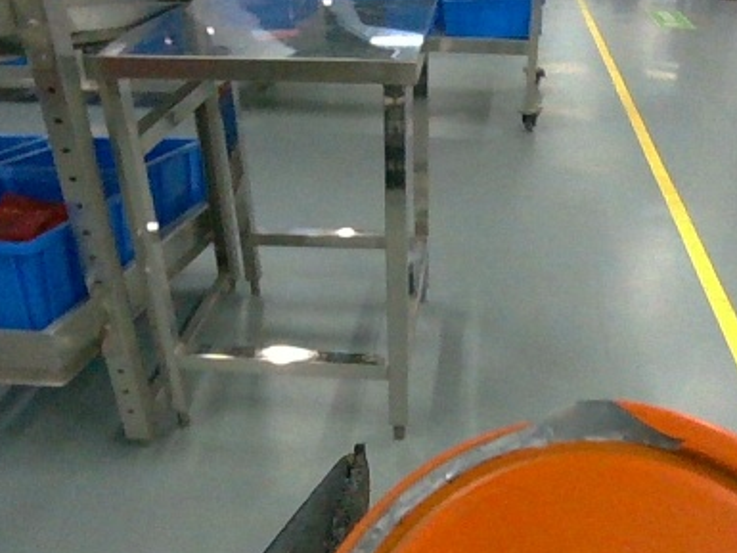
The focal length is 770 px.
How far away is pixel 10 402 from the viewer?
1.796 m

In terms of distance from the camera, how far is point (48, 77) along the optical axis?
1.242 metres

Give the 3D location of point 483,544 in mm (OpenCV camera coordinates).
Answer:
(12, 28, 80)

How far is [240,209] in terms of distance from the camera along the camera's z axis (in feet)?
6.726

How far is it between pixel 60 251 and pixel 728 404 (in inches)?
56.37

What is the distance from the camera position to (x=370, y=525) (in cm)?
7.8

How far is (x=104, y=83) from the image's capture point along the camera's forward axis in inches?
51.30

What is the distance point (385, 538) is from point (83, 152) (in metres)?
1.334

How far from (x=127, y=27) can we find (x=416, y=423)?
0.984m

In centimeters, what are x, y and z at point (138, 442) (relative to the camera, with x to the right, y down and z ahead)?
(-48.2, 35.4, 165.0)

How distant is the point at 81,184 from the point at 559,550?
1363 millimetres

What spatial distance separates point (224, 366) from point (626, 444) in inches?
60.80

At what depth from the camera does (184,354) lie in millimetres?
1587

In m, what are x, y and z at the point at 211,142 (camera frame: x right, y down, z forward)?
(-0.384, -0.329, 1.943)

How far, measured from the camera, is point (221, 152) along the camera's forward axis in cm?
195.0

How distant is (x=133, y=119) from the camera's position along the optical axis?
53.59 inches

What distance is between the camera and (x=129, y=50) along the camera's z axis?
1.321 metres
